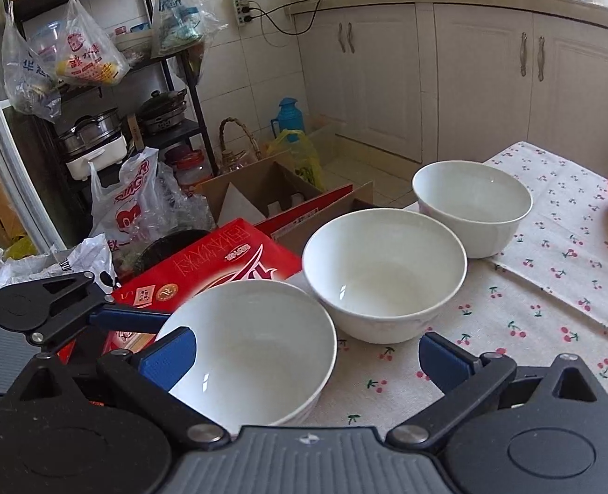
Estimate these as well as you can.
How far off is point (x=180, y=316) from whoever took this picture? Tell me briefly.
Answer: Around 213 millimeters.
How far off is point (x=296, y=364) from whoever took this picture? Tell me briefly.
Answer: Around 206 millimeters.
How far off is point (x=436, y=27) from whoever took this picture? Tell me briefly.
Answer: Around 981 millimeters.
